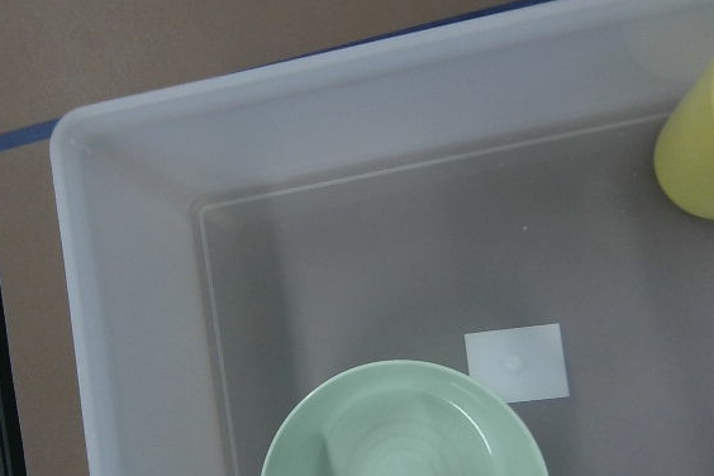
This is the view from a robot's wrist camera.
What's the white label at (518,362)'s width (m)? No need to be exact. 0.04 metres
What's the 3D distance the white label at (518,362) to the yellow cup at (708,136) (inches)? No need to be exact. 5 inches
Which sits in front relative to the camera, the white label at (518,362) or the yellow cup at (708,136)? the yellow cup
